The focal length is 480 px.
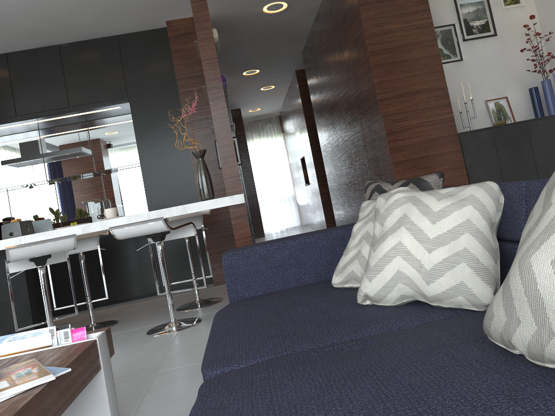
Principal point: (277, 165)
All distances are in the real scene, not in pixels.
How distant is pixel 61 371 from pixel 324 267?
1.13 meters

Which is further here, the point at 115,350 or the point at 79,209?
the point at 79,209

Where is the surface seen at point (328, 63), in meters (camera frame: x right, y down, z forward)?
(0.54, -1.08, 5.06)

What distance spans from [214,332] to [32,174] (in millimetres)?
4171

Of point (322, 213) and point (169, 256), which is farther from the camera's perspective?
point (322, 213)

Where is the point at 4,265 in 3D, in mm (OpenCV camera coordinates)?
(-1799, 661, 3151)

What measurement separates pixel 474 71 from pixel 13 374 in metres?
4.00

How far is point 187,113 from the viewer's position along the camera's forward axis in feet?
14.8

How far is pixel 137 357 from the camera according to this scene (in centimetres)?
254

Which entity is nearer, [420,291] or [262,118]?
[420,291]

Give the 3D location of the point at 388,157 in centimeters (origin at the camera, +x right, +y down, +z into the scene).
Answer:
(85, -6, 365)

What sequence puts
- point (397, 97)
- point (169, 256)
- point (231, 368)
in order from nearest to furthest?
point (231, 368) → point (397, 97) → point (169, 256)

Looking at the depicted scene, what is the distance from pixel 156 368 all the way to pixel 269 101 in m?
7.35

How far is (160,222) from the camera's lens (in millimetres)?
2869

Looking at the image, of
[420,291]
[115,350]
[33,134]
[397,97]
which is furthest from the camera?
[33,134]

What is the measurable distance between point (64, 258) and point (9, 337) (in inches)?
64.6

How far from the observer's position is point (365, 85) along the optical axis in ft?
12.8

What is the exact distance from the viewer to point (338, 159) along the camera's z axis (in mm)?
5448

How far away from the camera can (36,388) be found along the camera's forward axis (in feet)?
3.92

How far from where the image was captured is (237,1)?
446 centimetres

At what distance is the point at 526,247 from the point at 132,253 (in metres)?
4.15

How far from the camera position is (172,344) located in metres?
2.67

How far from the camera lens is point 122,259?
14.8ft
